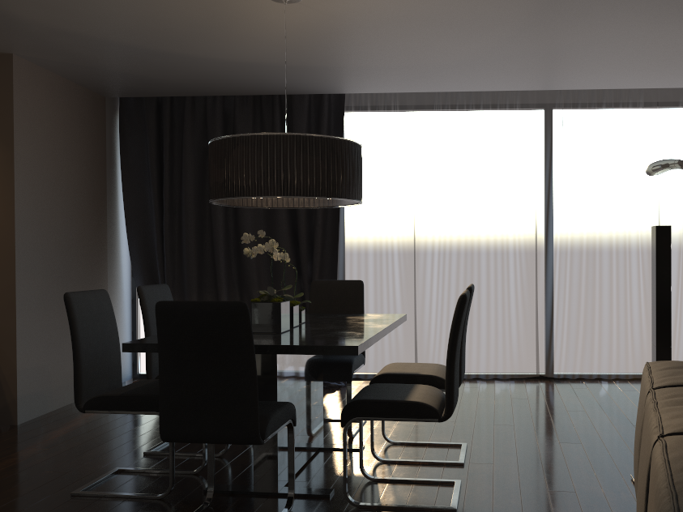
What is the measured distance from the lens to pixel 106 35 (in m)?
4.55

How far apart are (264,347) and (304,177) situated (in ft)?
2.87

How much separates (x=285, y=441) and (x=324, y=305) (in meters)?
1.50

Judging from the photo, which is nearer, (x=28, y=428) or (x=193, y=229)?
(x=28, y=428)

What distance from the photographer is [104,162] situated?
6.30m

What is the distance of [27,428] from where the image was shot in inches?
192

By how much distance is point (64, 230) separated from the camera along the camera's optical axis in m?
5.63

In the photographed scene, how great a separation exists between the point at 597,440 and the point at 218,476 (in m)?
2.24

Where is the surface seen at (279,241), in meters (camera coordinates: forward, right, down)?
(6.38, -0.55, -0.12)

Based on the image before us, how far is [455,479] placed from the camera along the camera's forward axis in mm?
3554

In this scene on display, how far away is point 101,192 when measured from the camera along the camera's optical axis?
6233 millimetres

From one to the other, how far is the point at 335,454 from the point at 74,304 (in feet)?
5.32

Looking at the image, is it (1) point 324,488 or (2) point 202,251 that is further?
(2) point 202,251

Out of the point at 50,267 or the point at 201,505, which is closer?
the point at 201,505

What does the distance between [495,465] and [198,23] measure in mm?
3032

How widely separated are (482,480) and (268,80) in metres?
3.50

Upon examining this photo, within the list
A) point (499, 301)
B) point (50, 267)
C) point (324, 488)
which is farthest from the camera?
point (499, 301)

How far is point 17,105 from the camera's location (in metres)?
5.04

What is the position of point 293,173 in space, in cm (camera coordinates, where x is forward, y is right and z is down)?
(343, -22, -39)

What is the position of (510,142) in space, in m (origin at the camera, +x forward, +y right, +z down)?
(6.28, 1.52, -1.01)

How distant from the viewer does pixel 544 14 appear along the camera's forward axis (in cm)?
398

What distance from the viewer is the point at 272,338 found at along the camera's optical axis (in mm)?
3269

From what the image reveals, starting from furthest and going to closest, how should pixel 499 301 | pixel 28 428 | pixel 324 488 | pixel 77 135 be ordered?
pixel 499 301
pixel 77 135
pixel 28 428
pixel 324 488
